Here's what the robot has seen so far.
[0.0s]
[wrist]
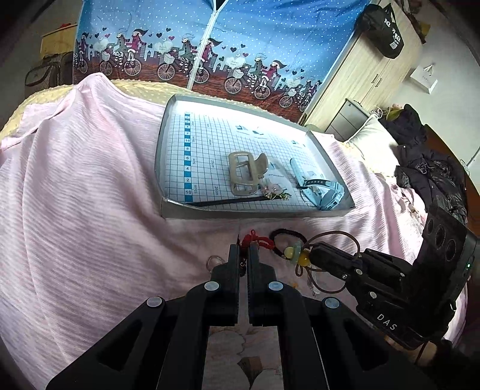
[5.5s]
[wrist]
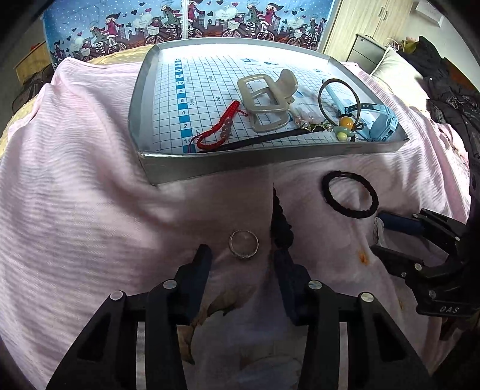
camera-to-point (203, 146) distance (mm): 142
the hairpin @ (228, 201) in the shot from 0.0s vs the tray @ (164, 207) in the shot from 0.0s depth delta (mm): 58
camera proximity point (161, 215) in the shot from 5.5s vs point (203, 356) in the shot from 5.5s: point (203, 356) in the shot from 5.5s
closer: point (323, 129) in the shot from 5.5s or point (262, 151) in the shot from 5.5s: point (262, 151) in the shot from 5.5s
